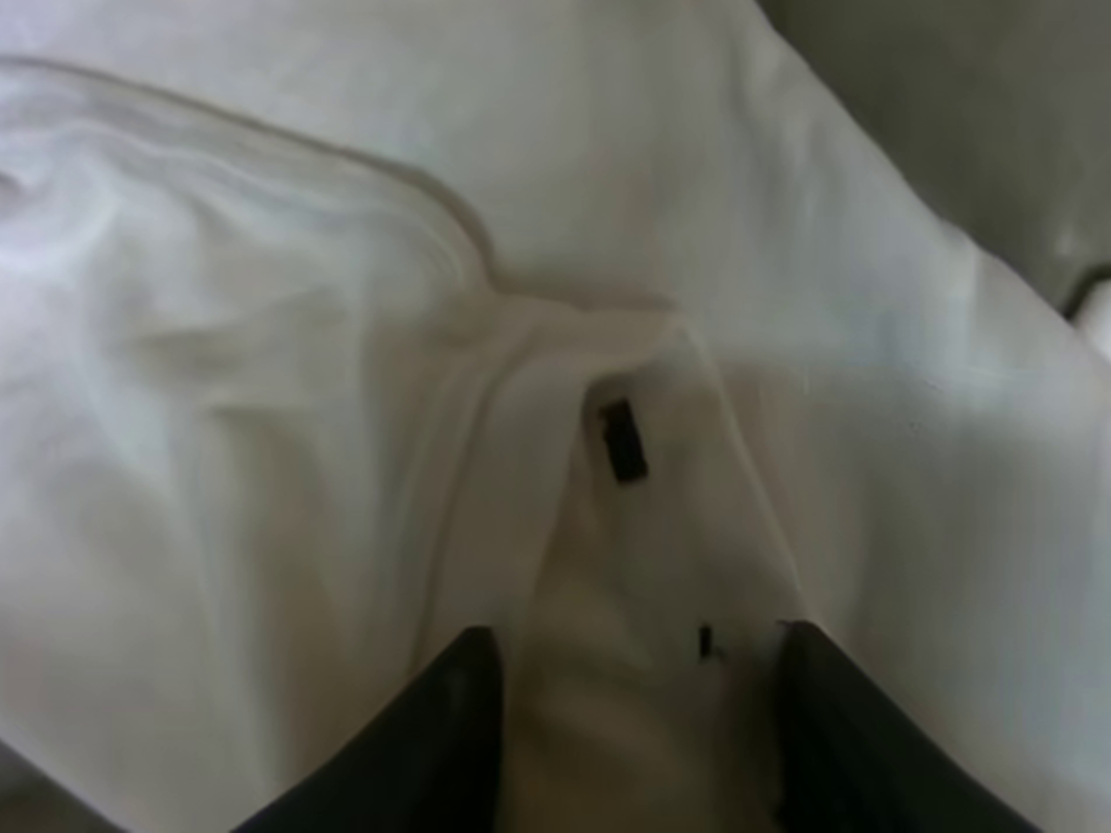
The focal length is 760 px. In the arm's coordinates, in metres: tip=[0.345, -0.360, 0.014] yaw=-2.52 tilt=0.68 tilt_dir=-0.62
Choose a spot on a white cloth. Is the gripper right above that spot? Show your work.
White cloth: pixel (1102, 621)
Going straight down, the gripper lands at: (638, 686)
Error right in the image ≈ 0.054 m
Error up in the image ≈ 0.009 m
Image right, in the arm's axes = (cos(yaw), sin(yaw)) = (cos(-2.52), sin(-2.52)) = (-0.813, -0.582)
Image up, in the arm's axes = (-sin(yaw), cos(yaw)) = (0.582, -0.813)
Move = error right × image right + error up × image up = 0.054 × (-0.813, -0.582) + 0.009 × (0.582, -0.813) = (-0.039, -0.039) m
Goal = tip + move = (0.345, -0.360) + (-0.039, -0.039) = (0.306, -0.399) m
Distance to move = √((-0.039)² + (-0.039)²) = 0.055 m
Lined up (within 0.02 m)? 0.055 ≥ 0.02, so no
